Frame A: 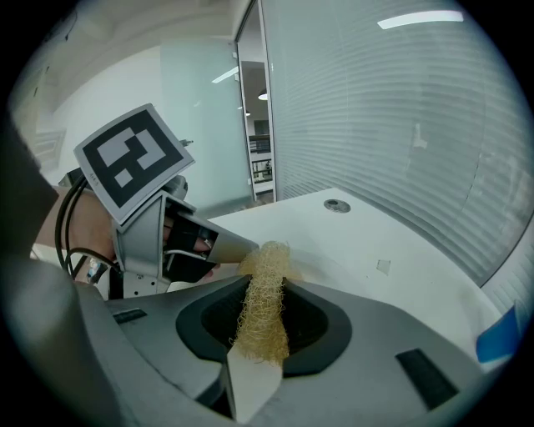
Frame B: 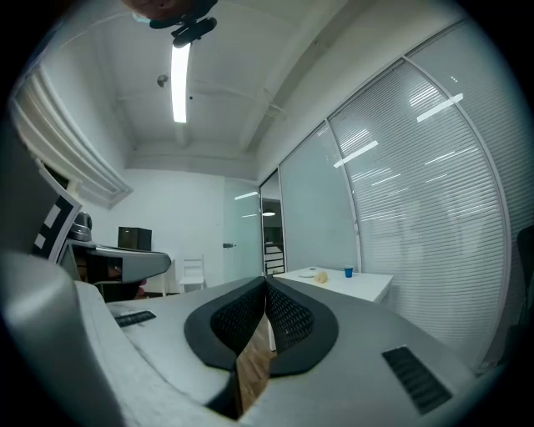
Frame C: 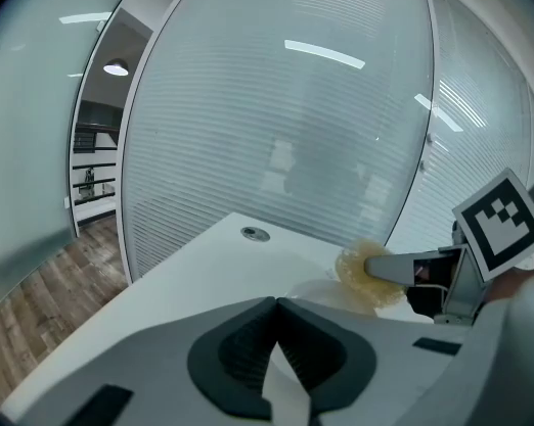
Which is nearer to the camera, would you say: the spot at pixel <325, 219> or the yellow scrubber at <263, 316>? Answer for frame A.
yellow scrubber at <263, 316>
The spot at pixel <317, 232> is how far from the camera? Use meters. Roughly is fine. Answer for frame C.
0.46
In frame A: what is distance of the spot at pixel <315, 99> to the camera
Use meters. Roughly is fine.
0.37
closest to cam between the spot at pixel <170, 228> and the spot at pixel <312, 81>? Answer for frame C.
spot at pixel <312, 81>
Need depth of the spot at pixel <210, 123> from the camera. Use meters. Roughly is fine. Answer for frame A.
1.22
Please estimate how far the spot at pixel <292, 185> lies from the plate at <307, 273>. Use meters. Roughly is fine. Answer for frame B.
1.21
